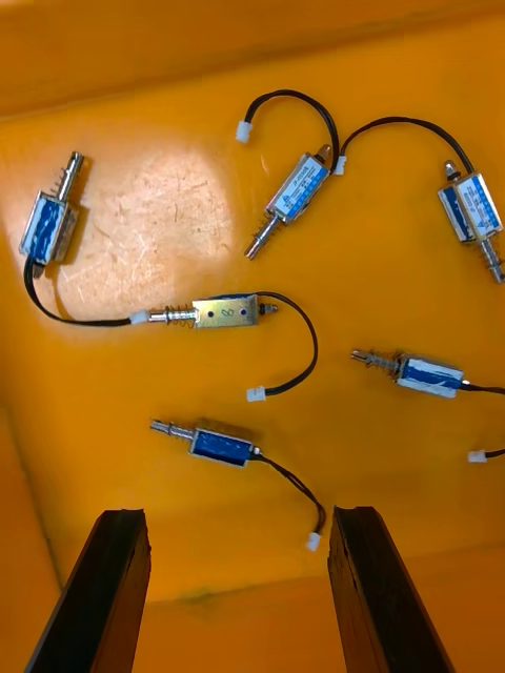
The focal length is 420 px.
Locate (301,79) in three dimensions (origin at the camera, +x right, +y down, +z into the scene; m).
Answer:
(0.027, -0.114, 0.189)

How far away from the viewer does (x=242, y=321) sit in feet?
0.637

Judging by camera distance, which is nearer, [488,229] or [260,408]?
[488,229]

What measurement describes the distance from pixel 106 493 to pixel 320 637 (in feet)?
0.431

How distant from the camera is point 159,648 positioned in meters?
0.215

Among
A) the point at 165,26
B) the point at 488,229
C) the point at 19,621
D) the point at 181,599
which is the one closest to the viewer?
the point at 165,26

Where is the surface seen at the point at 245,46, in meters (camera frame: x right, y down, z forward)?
(0.001, -0.120, 0.175)

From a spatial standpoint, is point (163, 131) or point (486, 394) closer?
point (163, 131)

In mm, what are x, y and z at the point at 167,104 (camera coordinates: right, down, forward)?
(-35, -104, 192)

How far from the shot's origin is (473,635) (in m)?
0.188

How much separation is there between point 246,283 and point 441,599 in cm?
18.9

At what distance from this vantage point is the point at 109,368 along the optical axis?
0.214 meters

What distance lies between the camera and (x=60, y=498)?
227 millimetres

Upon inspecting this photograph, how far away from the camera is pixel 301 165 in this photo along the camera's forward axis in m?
0.183

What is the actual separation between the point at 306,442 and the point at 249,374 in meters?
0.048

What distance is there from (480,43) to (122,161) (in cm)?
17.2

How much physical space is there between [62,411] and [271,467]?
115 millimetres

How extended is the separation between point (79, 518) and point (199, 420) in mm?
91

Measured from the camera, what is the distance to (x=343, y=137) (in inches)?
7.59

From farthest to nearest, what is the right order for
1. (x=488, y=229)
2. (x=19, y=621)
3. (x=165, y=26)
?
(x=19, y=621), (x=488, y=229), (x=165, y=26)

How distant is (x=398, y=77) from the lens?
0.188 metres

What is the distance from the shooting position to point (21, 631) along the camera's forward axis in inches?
8.16

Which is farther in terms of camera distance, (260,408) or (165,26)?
(260,408)
